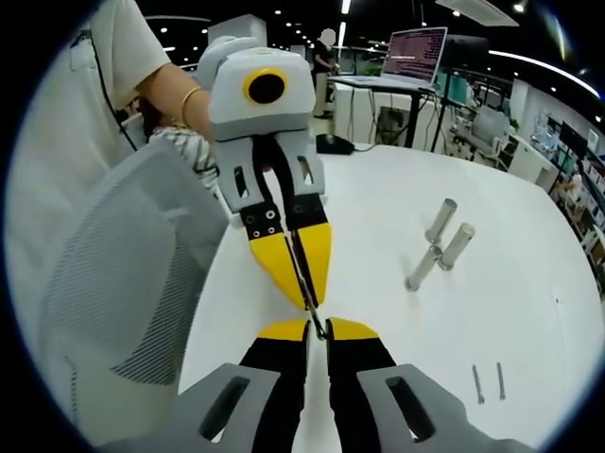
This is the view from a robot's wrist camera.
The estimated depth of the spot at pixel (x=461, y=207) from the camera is 30 centimetres.
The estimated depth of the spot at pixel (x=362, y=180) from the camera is 34 centimetres.
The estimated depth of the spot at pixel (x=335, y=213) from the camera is 28 centimetres.
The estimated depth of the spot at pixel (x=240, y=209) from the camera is 12 centimetres.
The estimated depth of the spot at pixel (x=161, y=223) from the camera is 18 centimetres.
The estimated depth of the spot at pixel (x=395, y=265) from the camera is 22 centimetres.
